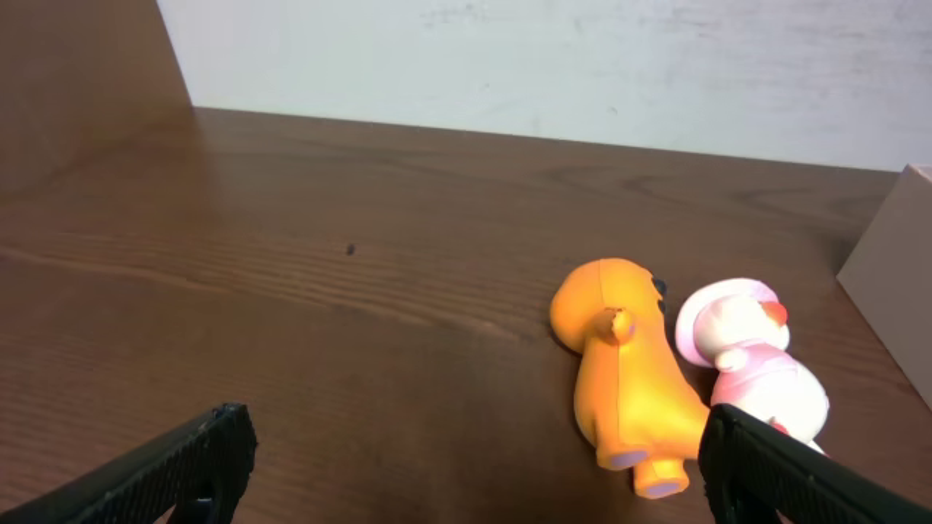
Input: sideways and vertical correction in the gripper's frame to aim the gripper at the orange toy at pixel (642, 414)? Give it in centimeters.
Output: 8.2 centimeters to the right, 9.0 centimeters down
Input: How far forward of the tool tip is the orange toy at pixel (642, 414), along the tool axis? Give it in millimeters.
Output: approx. 98 millimeters
